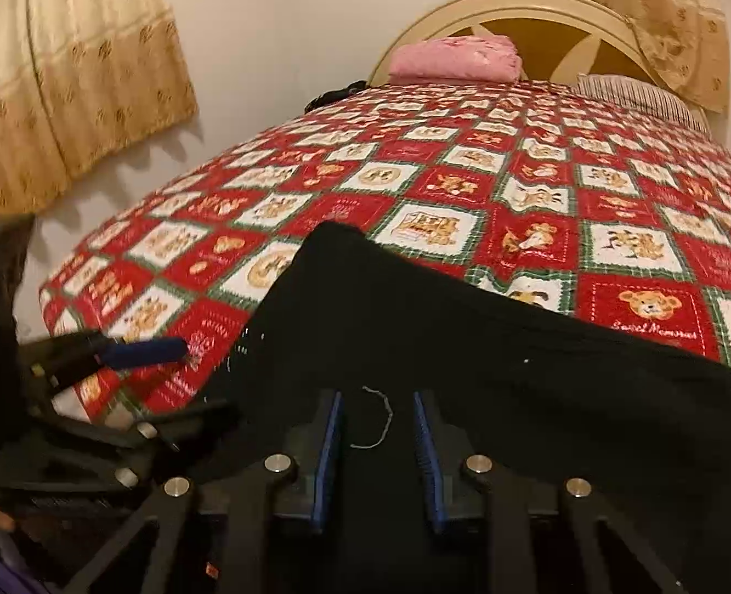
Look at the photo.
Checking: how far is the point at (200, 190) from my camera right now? 515 millimeters
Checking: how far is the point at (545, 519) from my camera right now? 53 millimeters
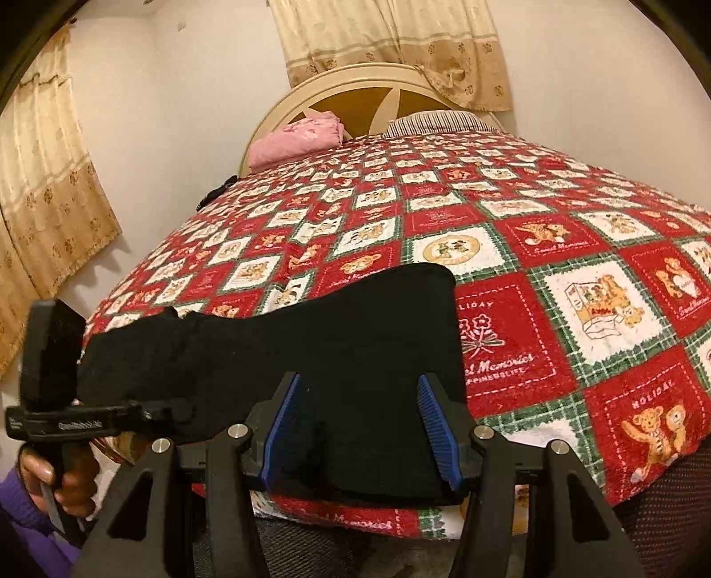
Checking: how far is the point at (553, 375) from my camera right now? 115 millimeters
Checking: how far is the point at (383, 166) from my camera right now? 699 millimeters
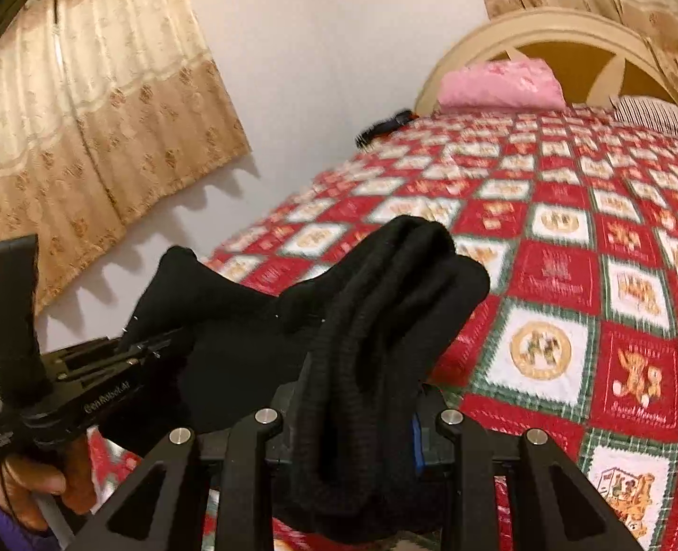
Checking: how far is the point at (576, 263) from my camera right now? 215 millimeters
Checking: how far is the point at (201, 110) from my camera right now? 1065 millimeters
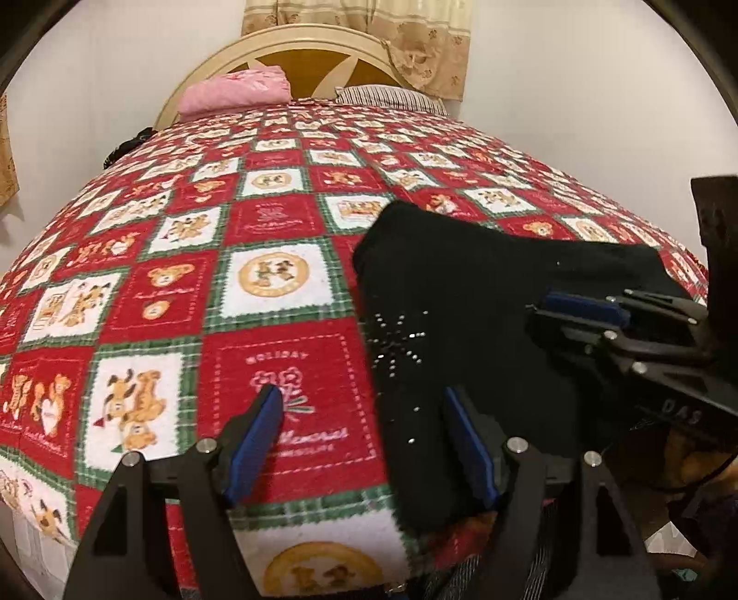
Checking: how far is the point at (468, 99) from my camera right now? 1501 millimeters
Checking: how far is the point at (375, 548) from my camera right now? 89 millimeters
